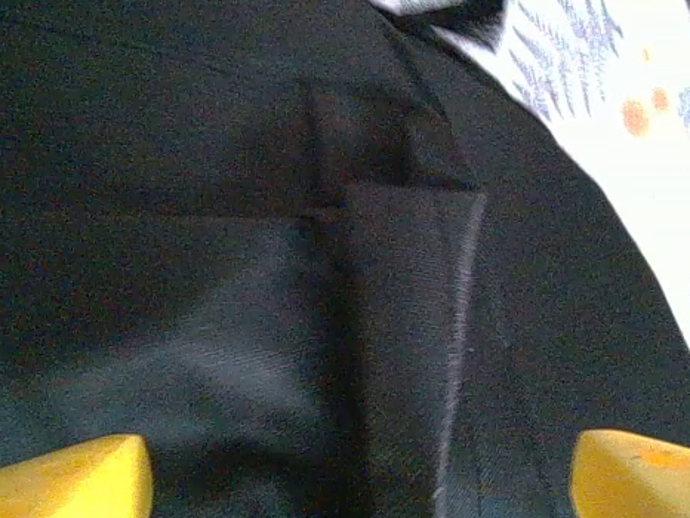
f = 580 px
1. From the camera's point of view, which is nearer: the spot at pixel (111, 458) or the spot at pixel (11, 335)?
spot at pixel (111, 458)
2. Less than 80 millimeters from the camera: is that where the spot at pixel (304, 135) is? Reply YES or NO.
NO
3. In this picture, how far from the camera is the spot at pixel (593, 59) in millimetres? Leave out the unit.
423
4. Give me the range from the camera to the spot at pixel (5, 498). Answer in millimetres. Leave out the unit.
73
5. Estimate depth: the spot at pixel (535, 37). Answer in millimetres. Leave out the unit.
391
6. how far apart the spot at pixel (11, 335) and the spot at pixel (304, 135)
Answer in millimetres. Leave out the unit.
88
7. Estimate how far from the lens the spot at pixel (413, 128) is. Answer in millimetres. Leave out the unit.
181
